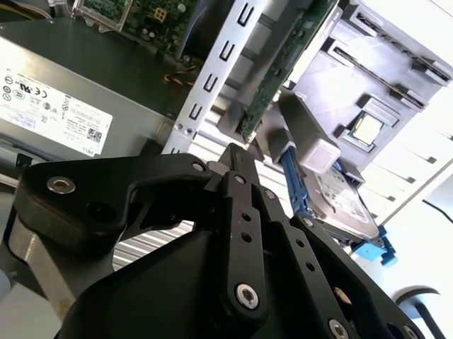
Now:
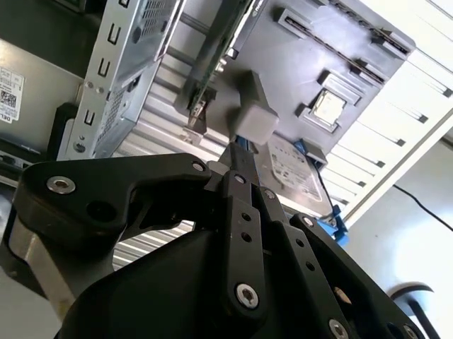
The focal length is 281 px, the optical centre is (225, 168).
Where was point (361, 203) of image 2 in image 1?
[390, 217]
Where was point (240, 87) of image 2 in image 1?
[283, 110]
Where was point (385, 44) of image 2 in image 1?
[427, 71]
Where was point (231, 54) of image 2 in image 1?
[287, 85]
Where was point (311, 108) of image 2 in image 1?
[350, 129]
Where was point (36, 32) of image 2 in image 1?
[116, 70]
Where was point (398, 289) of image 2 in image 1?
[405, 292]
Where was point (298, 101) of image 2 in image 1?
[337, 122]
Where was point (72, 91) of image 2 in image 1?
[154, 127]
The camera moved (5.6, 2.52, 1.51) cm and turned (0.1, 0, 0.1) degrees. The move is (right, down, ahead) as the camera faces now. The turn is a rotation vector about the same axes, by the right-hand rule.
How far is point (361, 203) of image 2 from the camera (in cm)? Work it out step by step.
Match in image 1: (390, 217)
Lens distortion: small
Without the rotation = (390, 217) rotated by (-0.1, 0, -0.1) degrees = (390, 217)
Parallax in x = 390 - 361 = 29 px
Pixels from centre = 390 - 225 = 165 px
Depth = (focal length * move right - pixels from centre * move ahead) / parallax = (281 * 5.6 - 165 * 1.51) / 29 = (1573.6 - 249.15) / 29 = 1324.45 / 29 = 45.7 cm
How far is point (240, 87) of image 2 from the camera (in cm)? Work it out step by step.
Match in image 1: (283, 110)
Lens distortion: small
Without the rotation = (283, 110) rotated by (-0.1, 0, -0.1) degrees = (283, 110)
Parallax in x = 283 - 240 = 43 px
Pixels from centre = 283 - 225 = 58 px
Depth = (focal length * move right - pixels from centre * move ahead) / parallax = (281 * 5.6 - 58 * 1.51) / 43 = (1573.6 - 87.58) / 43 = 1486.02 / 43 = 34.6 cm
